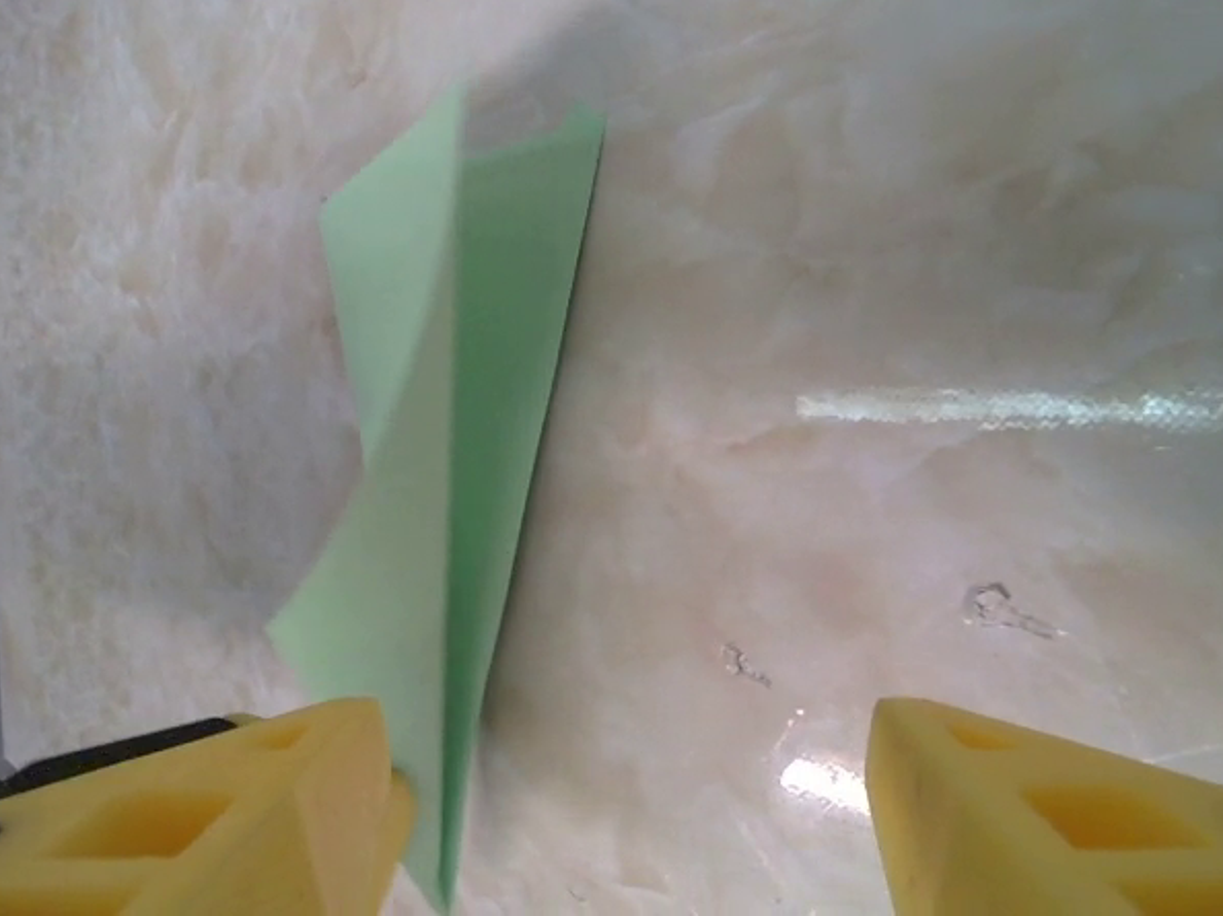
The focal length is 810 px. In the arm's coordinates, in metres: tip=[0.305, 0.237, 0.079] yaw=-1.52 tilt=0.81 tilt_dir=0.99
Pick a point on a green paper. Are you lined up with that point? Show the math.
Green paper: at (451, 252)
Going straight down, the gripper lands at: (875, 621)
Offset right in the image: about -0.113 m
Offset up in the image: about 0.082 m
Image right, in the arm's axes = (cos(yaw), sin(yaw)) = (cos(-1.52), sin(-1.52)) = (0.051, -0.999)
Image up, in the arm's axes = (-sin(yaw), cos(yaw)) = (0.999, 0.051)
Move = offset right * image right + offset up * image up = -0.113 * (0.051, -0.999) + 0.082 * (0.999, 0.051) = (0.076, 0.117) m
Goal = tip + move = (0.305, 0.237) + (0.076, 0.117) = (0.381, 0.354) m
Length of the move = sqrt(0.076^2 + 0.117^2) = 0.140 m
Lined up (within 0.02 m)? 0.140 >= 0.02, so no
